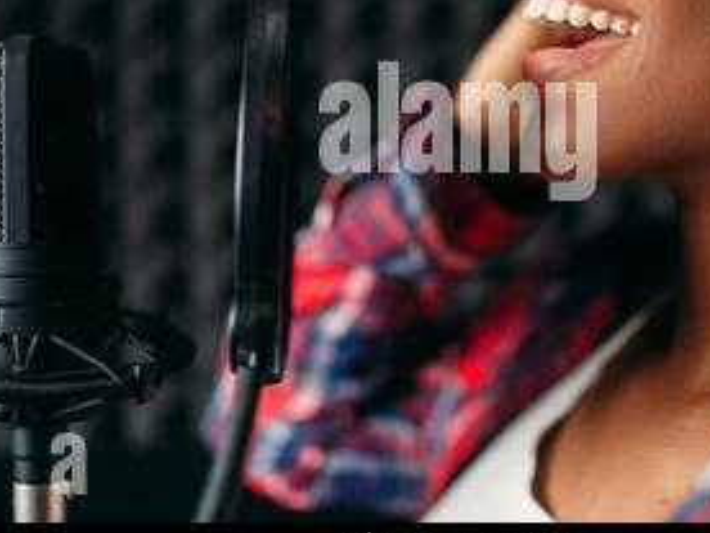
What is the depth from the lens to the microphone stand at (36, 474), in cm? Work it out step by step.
Edges: (39, 426), (39, 523)
True size across the line of sight: about 4.2 cm
Size in pixels = 523 - 426 = 97 px
Focal length: about 1020 px
Distance = focal length * true size / size in pixels = 1020 * 4.2 / 97 = 44.2 cm
